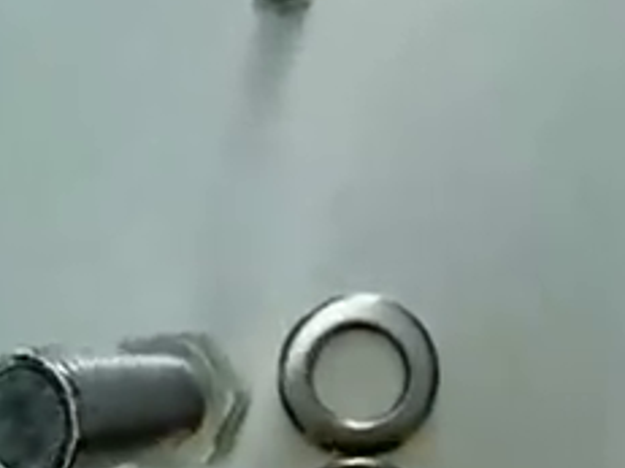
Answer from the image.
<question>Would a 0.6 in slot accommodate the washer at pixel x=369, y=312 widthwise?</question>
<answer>no</answer>
